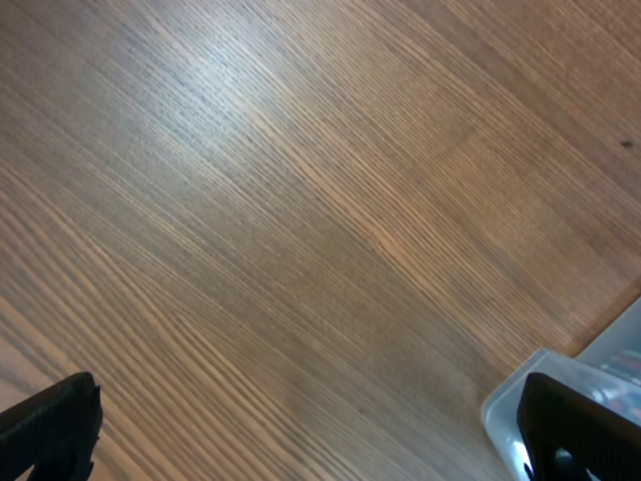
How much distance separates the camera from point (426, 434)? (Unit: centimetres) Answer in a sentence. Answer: The scene depth at point (426, 434) is 29.9 cm.
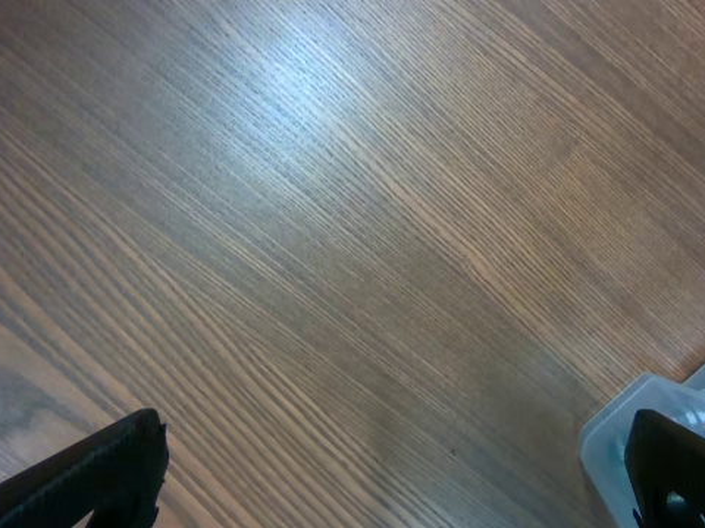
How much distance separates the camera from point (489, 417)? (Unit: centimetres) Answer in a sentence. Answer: The scene depth at point (489, 417) is 28.7 cm.
